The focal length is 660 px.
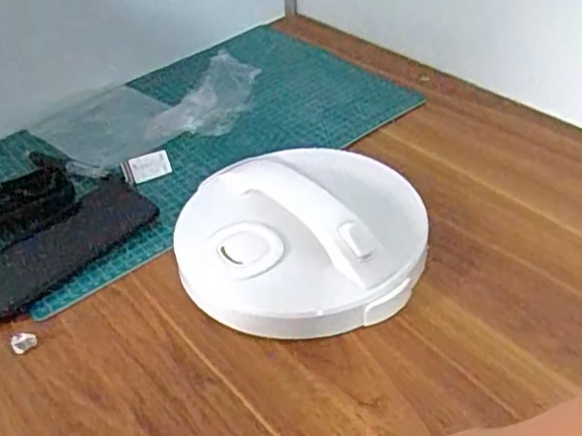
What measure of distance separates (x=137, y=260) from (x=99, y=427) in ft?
0.52

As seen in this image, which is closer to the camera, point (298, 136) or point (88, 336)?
point (88, 336)

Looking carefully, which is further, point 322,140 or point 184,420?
point 322,140

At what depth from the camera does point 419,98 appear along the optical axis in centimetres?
69.7

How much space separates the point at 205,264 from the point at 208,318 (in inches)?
1.63

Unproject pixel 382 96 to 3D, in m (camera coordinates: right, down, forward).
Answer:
(0.098, -0.130, 0.703)

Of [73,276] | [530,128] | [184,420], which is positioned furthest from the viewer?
[530,128]

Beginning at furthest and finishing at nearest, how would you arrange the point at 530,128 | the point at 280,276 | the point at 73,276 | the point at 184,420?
the point at 530,128
the point at 73,276
the point at 280,276
the point at 184,420

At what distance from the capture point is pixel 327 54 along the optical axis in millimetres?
801

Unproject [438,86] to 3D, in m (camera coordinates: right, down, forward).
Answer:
(0.157, -0.140, 0.701)

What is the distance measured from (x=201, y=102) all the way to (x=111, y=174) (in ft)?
0.41

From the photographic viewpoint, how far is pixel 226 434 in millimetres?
428

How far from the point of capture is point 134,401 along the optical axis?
1.474ft

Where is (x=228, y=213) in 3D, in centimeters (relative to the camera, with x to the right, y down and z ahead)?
(-5.1, -0.4, 53.8)

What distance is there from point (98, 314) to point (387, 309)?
0.735 feet

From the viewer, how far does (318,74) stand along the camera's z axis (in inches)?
29.39

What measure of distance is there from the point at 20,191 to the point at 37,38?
10.18 inches

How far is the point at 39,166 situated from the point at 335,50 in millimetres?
369

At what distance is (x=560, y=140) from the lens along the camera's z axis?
2.060 feet

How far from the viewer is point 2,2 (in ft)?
2.37

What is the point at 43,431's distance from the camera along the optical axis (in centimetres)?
43.7

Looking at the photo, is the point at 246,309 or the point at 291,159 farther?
the point at 291,159

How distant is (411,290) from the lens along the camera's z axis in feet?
1.60
